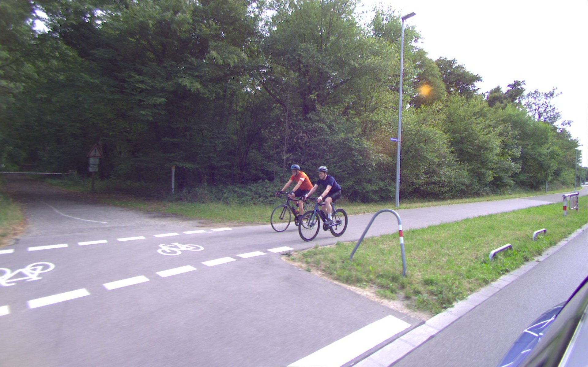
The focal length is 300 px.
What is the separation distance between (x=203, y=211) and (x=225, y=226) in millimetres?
3347

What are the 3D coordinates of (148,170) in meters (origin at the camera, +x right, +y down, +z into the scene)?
(-7.19, -0.47, 15.41)

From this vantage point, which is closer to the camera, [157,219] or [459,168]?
[157,219]

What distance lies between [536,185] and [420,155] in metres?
32.8

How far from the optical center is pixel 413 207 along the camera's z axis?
14318 millimetres

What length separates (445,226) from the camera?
9268 millimetres

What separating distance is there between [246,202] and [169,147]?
6718 mm

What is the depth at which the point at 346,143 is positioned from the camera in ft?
46.8

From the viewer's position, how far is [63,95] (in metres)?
11.6

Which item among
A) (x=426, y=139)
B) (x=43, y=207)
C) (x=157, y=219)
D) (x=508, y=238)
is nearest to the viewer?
(x=508, y=238)

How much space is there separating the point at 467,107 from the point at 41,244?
25436mm

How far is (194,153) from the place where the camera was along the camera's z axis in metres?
14.9

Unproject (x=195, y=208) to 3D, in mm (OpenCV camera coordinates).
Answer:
(-3542, 1032, 11438)

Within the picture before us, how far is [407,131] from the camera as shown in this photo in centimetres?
1757

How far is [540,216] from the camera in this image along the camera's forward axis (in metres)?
13.4

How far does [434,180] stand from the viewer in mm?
19549

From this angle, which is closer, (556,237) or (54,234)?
(54,234)

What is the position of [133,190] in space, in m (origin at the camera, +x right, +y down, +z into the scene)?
(-8.23, 0.54, 15.95)

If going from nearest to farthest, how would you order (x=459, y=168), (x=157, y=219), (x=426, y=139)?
(x=157, y=219) → (x=426, y=139) → (x=459, y=168)

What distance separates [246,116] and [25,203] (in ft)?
41.0

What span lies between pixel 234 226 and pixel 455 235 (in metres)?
5.95

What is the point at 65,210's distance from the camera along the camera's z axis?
10.1 metres

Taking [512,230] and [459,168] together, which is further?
[459,168]
